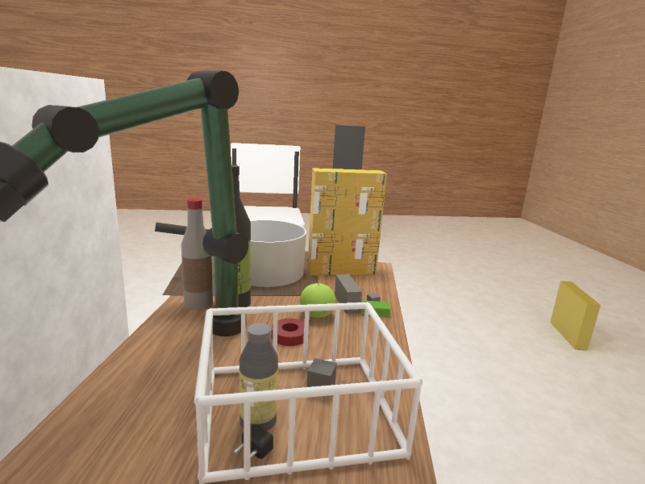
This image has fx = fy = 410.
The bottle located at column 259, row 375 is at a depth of 0.523 metres.
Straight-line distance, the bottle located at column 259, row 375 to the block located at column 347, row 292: 0.379 metres.
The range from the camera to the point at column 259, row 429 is 0.524 metres.
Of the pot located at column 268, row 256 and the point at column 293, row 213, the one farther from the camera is the point at column 293, row 213.
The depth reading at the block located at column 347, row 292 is 0.872 metres.
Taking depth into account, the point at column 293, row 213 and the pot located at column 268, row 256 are 1.563 metres apart.
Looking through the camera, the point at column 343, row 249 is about 1.071 metres away.
